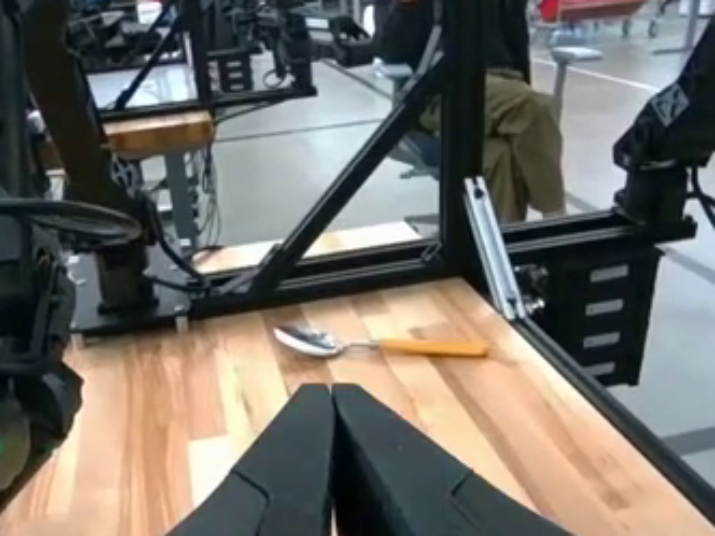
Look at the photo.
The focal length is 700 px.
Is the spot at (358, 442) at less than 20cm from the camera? Yes.
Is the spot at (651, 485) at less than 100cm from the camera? Yes.
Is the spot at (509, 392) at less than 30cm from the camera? No.
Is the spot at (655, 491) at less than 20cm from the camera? No.
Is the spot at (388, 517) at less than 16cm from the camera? Yes.
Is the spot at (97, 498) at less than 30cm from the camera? No.
